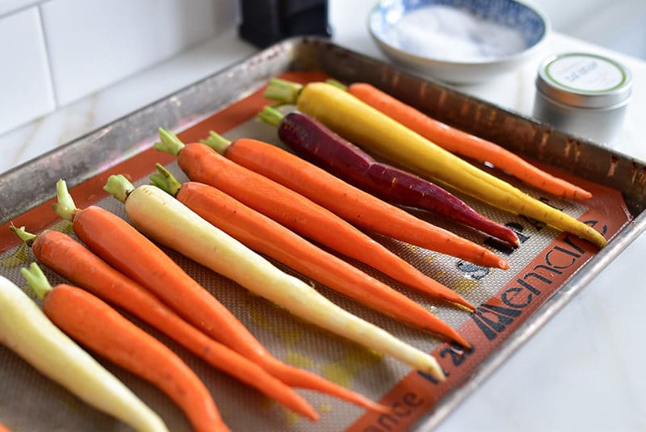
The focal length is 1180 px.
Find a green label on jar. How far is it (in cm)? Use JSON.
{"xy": [585, 73], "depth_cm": 77.9}
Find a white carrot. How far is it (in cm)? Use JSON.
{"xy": [253, 270], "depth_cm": 65.0}
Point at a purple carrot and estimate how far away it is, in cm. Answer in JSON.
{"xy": [376, 172], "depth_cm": 71.9}
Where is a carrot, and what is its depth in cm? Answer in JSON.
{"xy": [420, 153], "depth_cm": 74.0}
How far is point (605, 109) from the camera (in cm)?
76.2
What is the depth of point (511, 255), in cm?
68.6
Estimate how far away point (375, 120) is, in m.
0.759
